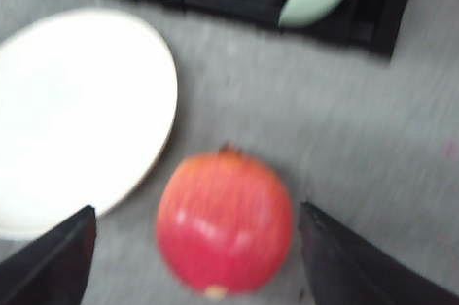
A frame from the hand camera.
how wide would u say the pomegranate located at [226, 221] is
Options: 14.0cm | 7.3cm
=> 7.3cm
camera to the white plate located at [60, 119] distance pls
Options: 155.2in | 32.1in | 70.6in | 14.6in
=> 14.6in
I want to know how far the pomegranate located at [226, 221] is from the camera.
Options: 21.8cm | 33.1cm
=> 21.8cm
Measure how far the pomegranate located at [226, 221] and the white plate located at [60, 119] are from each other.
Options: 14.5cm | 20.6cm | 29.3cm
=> 20.6cm
